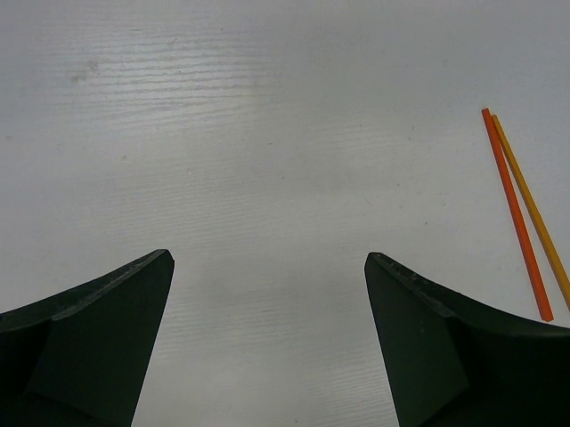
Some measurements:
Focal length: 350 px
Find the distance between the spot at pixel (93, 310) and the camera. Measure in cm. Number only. 8.8
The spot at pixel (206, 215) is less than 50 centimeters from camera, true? yes
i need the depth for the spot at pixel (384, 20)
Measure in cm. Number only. 24.8
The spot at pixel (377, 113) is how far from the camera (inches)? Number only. 10.1
